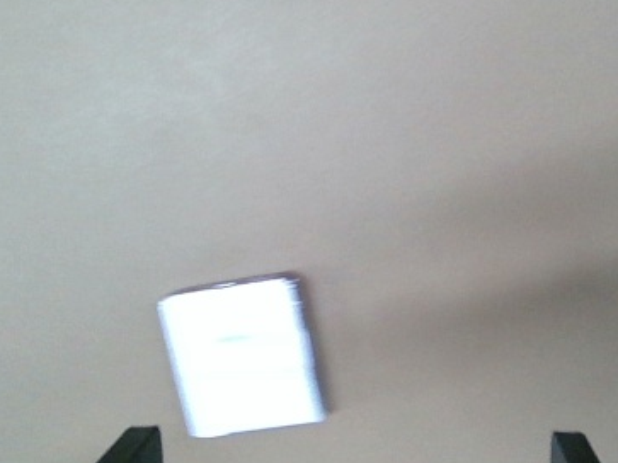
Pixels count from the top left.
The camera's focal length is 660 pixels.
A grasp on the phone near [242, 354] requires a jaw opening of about 8.2 cm.
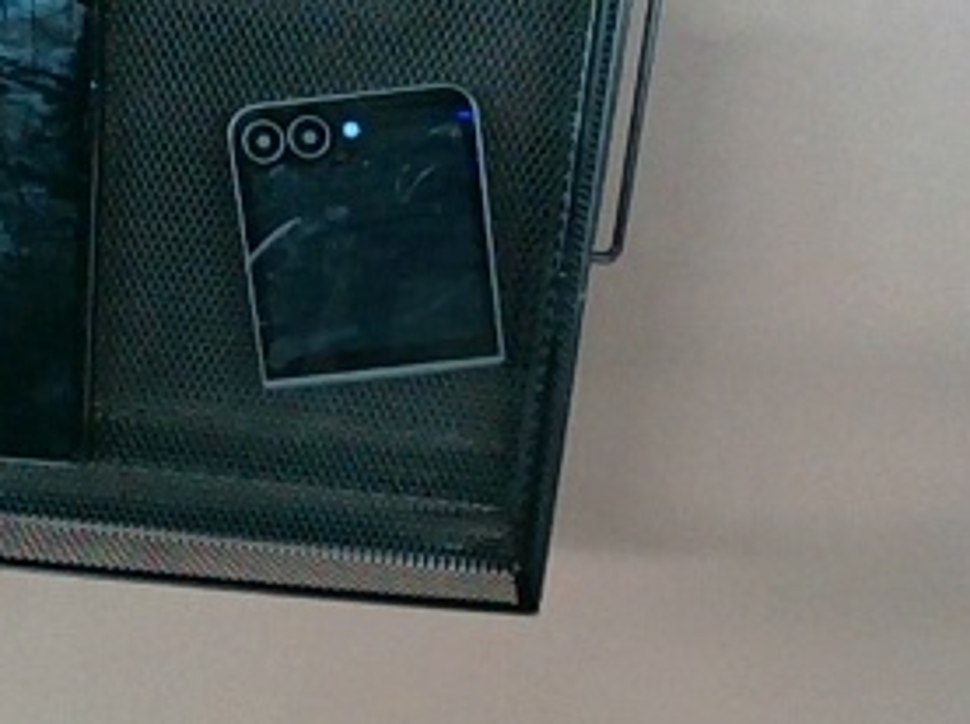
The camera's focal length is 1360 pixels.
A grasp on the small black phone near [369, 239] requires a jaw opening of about 7.0 cm.
